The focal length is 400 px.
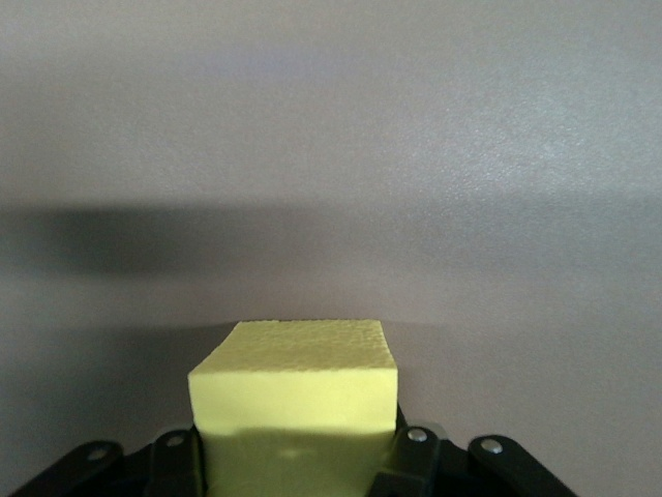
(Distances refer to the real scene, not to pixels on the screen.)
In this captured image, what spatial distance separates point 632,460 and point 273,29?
0.237m

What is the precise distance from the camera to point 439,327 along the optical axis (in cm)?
16.9

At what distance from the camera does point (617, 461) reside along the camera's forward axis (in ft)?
0.574

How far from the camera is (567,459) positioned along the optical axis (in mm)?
175

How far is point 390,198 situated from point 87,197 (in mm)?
126

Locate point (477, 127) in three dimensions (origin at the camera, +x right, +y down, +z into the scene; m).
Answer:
(0.057, -0.049, 0.158)

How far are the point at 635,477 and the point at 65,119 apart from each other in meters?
0.288

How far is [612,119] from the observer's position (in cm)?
15.7

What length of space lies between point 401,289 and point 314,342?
50 mm

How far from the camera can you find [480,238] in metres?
0.164

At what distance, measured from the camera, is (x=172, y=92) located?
160 mm

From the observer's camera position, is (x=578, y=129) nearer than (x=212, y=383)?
No

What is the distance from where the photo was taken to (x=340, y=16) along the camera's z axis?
6.08 inches

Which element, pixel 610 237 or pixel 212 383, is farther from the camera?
pixel 610 237

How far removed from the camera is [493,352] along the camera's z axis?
17.0 cm

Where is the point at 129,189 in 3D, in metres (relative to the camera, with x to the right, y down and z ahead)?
(-0.085, -0.025, 0.166)

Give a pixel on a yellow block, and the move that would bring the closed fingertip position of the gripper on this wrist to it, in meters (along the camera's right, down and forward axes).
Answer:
(294, 399), offset (0.000, -0.020, -0.056)
